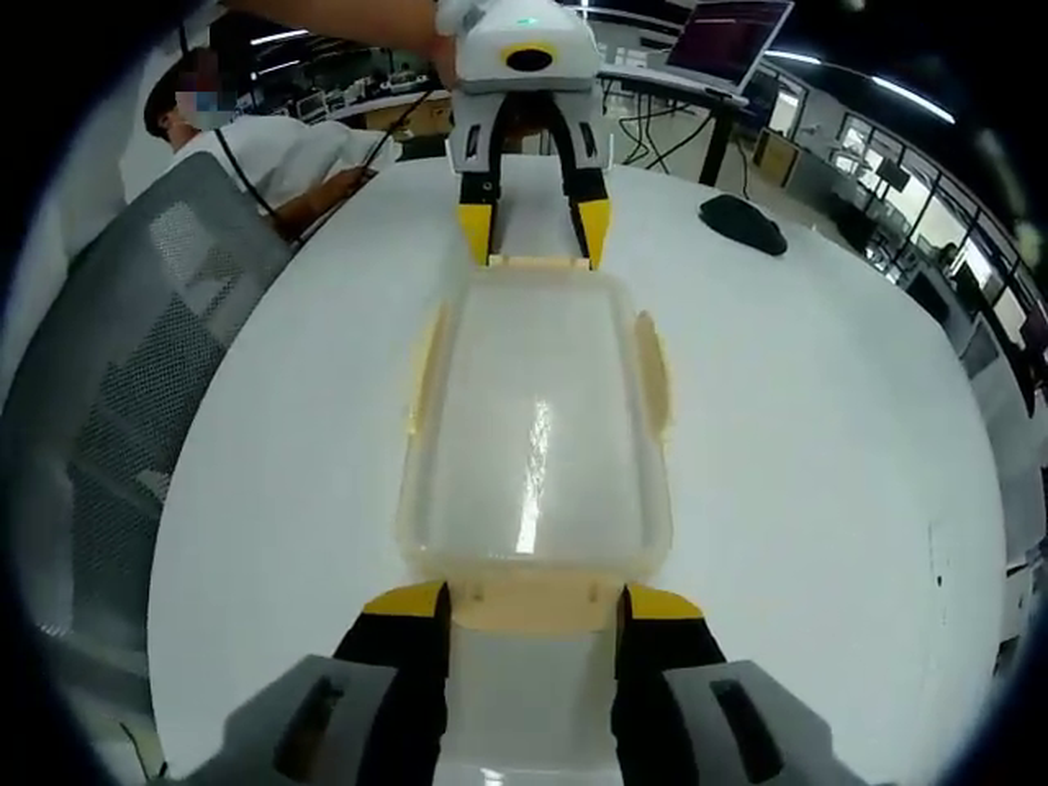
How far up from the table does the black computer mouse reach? It's 0.031 meters tall.
